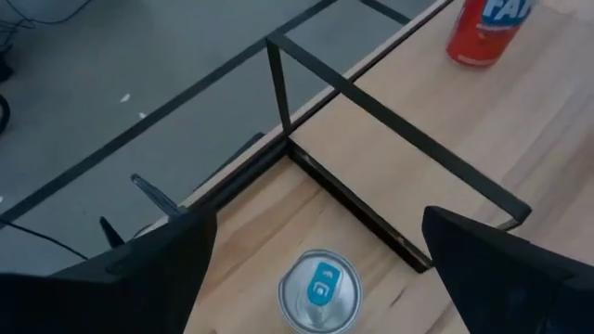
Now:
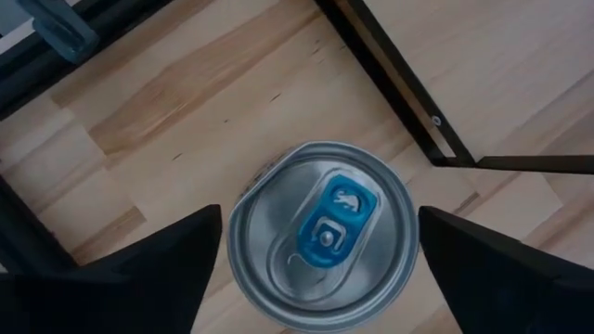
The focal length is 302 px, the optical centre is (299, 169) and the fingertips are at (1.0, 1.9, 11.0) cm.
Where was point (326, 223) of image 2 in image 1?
[318, 284]
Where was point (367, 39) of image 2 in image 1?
[350, 200]
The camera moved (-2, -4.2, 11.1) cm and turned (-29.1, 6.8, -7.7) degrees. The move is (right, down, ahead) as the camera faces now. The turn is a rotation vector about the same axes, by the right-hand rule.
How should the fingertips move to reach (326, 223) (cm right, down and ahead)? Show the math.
In image 1: (318, 284)
Lens distortion: small
Without the rotation = (318, 284) rotated by (29.1, -6.8, 7.7) degrees = (277, 125)
Parallax in y = 125 - 223 = -98 px
Pixels from centre = 125 - 169 = -44 px
Depth = (focal length * move down - pixels from centre * move ahead) / parallax = (302 * (-4.2) - (-44) * 11.1) / (-98) = (-1268.4 - (-488.4)) / (-98) = -780 / (-98) = 8.0 cm
Right of the camera = (x - centre x) * depth / focal length = (326 - 299) * 8.0 / 302 = 0.7 cm
Down from the camera = (y - centre y) * depth / focal length = (223 - 169) * 8.0 / 302 = 1.4 cm
From the fingertips = (right, down, depth) - fingertips = (0.7, 1.4, 8.0) - (1.0, 1.9, 11.0) = (-0.3, -0.5, -3.0) cm
Between the fingers? maybe
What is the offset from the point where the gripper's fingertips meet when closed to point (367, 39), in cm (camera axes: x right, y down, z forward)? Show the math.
In image 1: (350, 200)
Lens distortion: small
Without the rotation = (350, 200) rotated by (29.1, -6.8, 7.7) degrees = (322, 45)
Parallax in x = 322 - 367 = -45 px
Pixels from centre = 322 - 299 = 23 px
Depth = (focal length * move right - pixels from centre * move ahead) / parallax = (302 * (-2) - 23 * 11.1) / (-45) = (-604 - 255.3) / (-45) = -859.3 / (-45) = 19.1 cm
Right of the camera = (x - centre x) * depth / focal length = (367 - 299) * 19.1 / 302 = 4.3 cm
Down from the camera = (y - centre y) * depth / focal length = (39 - 169) * 19.1 / 302 = -8.2 cm
From the fingertips = (right, down, depth) - fingertips = (4.3, -8.2, 19.1) - (1.0, 1.9, 11.0) = (3.3, -10.1, 8.1) cm
Between the fingers? no
